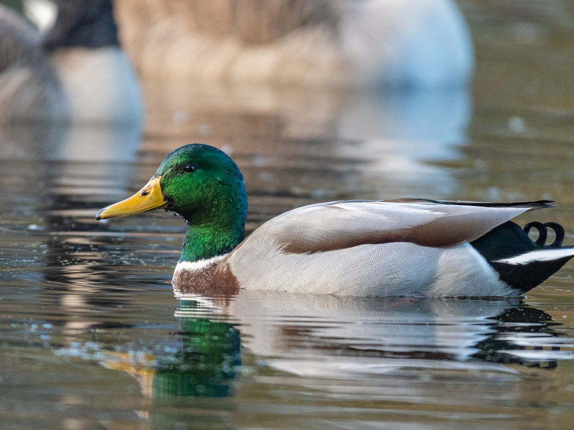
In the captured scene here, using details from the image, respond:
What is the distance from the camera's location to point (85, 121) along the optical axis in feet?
41.0

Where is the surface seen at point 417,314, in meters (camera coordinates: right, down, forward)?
(0.64, 0.49, 5.82)

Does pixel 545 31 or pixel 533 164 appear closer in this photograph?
pixel 533 164

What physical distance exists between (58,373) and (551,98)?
502 inches

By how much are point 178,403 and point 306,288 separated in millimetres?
1786

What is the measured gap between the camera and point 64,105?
12391mm

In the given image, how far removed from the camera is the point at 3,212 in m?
8.28

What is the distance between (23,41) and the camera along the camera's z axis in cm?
1212

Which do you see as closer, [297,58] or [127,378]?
[127,378]

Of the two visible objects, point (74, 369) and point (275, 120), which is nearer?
point (74, 369)

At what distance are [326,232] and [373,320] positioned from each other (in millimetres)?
583

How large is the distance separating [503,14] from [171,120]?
1159 centimetres

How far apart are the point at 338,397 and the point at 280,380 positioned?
0.94ft

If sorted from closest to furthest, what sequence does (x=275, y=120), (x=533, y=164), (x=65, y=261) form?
1. (x=65, y=261)
2. (x=533, y=164)
3. (x=275, y=120)

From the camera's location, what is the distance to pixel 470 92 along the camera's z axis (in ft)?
55.4

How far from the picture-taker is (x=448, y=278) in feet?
19.9

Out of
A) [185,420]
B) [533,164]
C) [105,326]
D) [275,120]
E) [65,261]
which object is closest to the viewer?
[185,420]

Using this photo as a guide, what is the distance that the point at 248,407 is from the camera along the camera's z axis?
4.33 metres

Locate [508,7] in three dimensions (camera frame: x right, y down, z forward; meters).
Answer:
(4.50, -4.22, 24.08)

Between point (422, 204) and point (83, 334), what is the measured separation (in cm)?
194

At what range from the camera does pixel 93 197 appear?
29.5ft

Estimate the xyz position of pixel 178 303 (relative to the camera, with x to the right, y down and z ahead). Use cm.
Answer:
(-54, 45, 595)

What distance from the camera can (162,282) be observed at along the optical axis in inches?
252
